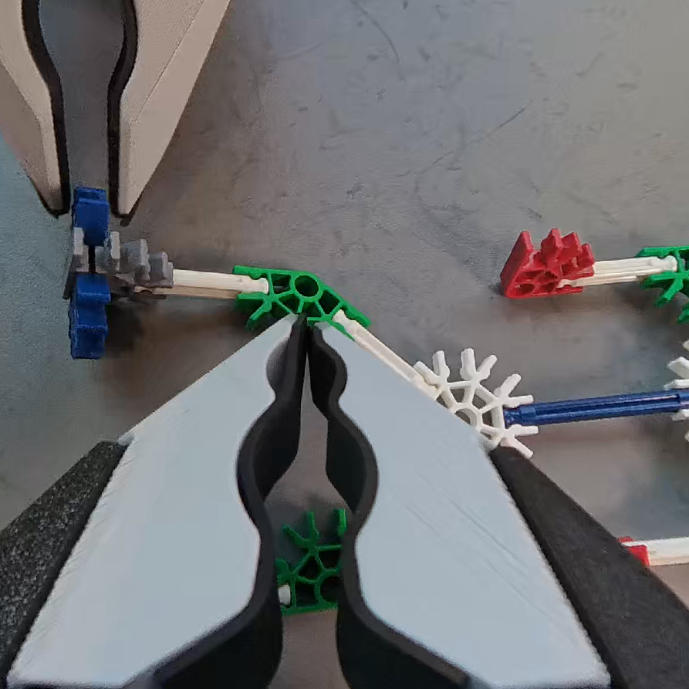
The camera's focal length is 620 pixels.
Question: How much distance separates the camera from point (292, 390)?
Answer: 11.7 cm

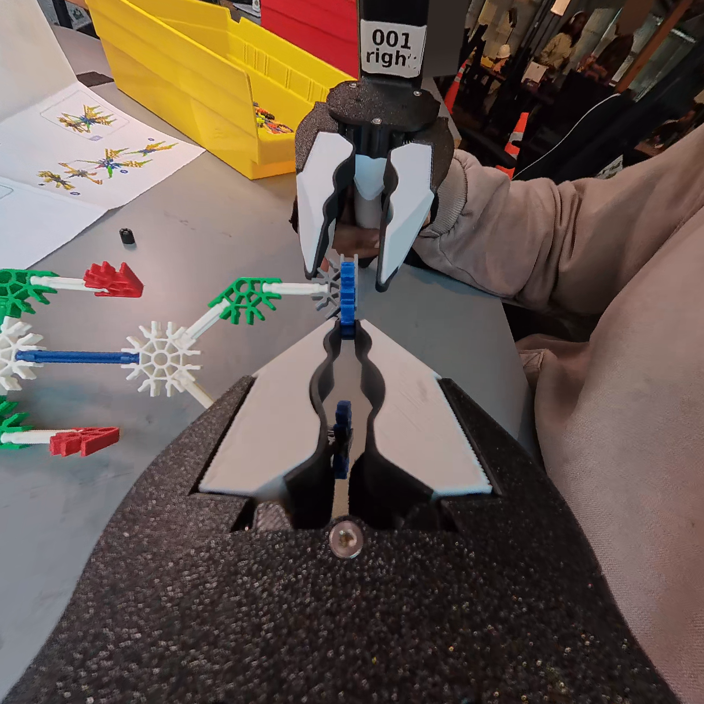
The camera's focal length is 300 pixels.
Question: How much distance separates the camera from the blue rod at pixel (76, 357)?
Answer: 13.8 cm

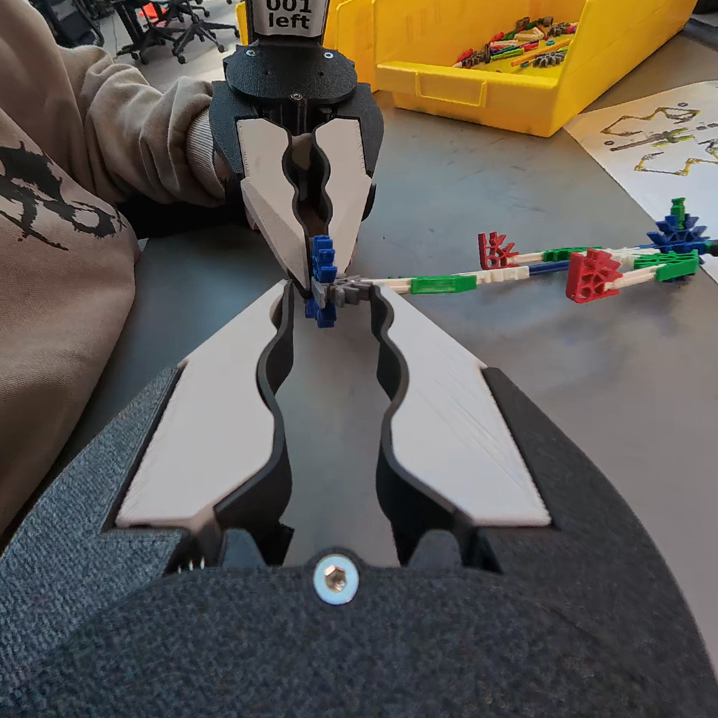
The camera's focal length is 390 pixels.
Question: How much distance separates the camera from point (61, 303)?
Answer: 23.4 cm

